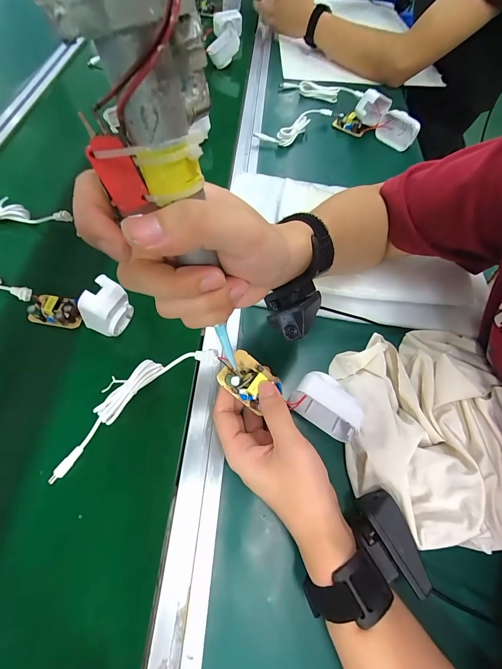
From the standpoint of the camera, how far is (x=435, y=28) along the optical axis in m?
0.591

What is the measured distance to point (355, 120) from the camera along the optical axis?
54.6 cm

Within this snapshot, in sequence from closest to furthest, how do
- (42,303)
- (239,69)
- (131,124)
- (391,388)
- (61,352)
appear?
(131,124) < (391,388) < (42,303) < (61,352) < (239,69)

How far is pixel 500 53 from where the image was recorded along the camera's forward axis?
65.2 centimetres

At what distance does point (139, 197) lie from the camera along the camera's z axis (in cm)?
13.4

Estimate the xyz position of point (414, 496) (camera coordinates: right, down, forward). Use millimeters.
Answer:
(142, 140, 258)

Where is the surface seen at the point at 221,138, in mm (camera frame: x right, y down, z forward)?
(-82, -555, 820)

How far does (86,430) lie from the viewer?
46.2 cm

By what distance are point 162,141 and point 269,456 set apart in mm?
217

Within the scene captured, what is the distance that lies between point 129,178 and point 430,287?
0.365 metres

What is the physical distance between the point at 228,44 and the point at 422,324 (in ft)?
2.398

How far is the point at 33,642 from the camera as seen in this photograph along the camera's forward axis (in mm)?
247

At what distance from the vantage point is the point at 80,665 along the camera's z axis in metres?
0.242

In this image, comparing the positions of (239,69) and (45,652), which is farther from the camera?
(239,69)

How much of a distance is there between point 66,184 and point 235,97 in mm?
464

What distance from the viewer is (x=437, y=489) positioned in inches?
9.72

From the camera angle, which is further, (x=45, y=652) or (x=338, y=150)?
(x=338, y=150)

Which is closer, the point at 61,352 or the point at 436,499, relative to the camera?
the point at 436,499

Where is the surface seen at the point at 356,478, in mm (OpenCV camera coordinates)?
(99, 135, 280)

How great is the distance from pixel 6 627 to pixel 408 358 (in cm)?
45.3

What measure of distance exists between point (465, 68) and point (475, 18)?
10.4 cm

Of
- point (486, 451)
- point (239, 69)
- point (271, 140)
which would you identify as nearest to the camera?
point (486, 451)

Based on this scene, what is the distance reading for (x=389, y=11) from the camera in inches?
34.88
